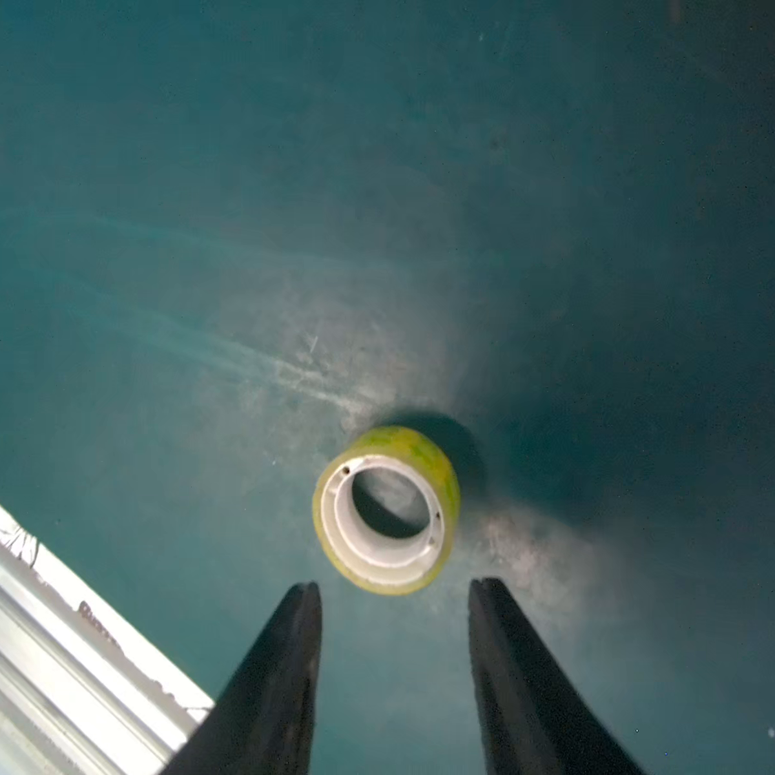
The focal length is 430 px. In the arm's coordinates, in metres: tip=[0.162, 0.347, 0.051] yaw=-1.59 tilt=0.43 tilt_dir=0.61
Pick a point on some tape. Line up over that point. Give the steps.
Tape: pixel (386, 509)
Where the gripper would land: (410, 558)
Error right in the picture: about -0.011 m
Error up in the picture: about 0.006 m
Picture right, in the arm's axes = (cos(yaw), sin(yaw)) = (cos(-1.59), sin(-1.59)) = (-0.019, -1.000)
Picture up, in the arm's axes = (-sin(yaw), cos(yaw)) = (1.000, -0.019)
Move = error right * picture right + error up * picture up = -0.011 * (-0.019, -1.000) + 0.006 * (1.000, -0.019) = (0.006, 0.011) m
Goal = tip + move = (0.162, 0.347) + (0.006, 0.011) = (0.168, 0.358) m
Distance to move = sqrt(0.006^2 + 0.011^2) = 0.013 m
Lined up before the move (within 0.02 m)? 0.013 < 0.02, so yes
